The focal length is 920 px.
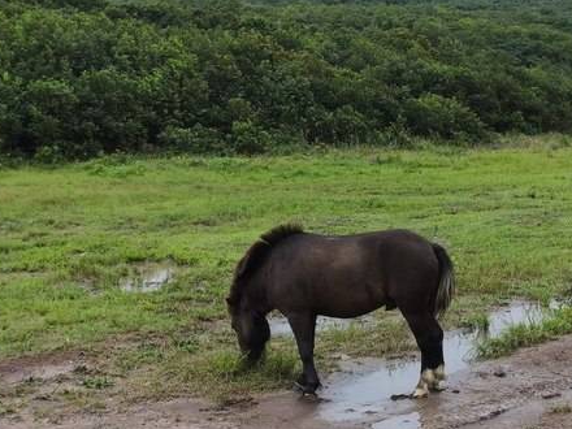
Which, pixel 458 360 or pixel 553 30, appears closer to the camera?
pixel 458 360

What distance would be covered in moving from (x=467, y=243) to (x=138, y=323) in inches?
231

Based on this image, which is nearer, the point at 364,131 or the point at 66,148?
the point at 66,148

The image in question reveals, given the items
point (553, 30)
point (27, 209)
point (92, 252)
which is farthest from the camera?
point (553, 30)

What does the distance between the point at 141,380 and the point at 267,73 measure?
28.2 meters

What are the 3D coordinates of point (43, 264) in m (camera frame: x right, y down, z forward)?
(-3.42, 0.71, 13.27)

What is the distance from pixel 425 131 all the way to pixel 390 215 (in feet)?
62.0

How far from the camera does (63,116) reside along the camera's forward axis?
29.1 metres

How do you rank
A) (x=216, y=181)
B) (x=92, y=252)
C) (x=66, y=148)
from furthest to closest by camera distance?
(x=66, y=148) > (x=216, y=181) > (x=92, y=252)

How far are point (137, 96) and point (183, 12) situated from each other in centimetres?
1679

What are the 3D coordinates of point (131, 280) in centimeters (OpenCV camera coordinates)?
(-205, 88, 1241)

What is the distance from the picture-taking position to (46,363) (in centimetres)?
880

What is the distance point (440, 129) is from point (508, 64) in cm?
1193

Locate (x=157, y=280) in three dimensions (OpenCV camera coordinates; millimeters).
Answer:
(-1702, 879, 12399)

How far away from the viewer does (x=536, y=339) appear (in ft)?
29.6

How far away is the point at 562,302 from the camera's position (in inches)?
415

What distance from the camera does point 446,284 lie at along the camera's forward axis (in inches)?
301

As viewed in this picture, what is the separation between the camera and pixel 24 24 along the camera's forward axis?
3451cm

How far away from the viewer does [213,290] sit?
11.5m

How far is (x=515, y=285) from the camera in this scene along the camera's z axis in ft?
37.0

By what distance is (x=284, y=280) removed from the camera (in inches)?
319

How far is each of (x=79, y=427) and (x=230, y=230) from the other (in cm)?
895
